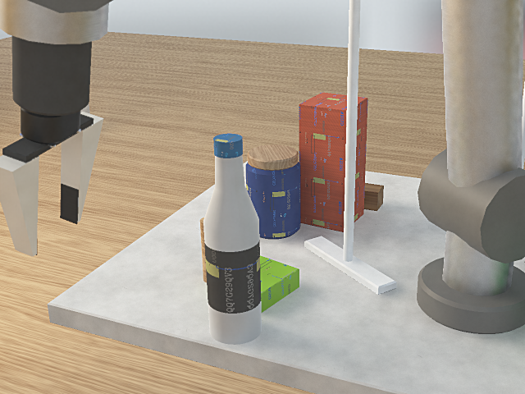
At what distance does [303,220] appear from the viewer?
3.626ft

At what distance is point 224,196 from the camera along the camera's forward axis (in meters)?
0.760

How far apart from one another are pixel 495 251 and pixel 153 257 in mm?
463

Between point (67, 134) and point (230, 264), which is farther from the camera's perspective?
point (230, 264)

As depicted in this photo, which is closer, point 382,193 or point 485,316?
point 485,316

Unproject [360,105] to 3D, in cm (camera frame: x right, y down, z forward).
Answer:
(14.0, -13.1, 104.5)

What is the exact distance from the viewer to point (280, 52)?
18.024 feet

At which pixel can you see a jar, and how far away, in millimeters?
[275, 189], 1024 millimeters

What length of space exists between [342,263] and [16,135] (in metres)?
3.061

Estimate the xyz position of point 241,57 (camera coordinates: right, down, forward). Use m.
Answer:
(-0.153, -1.024, 5.357)

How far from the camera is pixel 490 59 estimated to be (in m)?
0.719

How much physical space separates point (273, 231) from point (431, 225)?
9.47 inches

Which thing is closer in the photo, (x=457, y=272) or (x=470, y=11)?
(x=470, y=11)

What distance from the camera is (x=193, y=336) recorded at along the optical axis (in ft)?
2.728

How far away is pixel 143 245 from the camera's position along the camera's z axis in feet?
3.450

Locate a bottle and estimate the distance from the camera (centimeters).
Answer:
[232, 249], 76.9 centimeters

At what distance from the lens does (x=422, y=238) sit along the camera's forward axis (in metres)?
1.053

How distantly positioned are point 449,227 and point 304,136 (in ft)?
0.982

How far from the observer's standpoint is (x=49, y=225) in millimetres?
2667
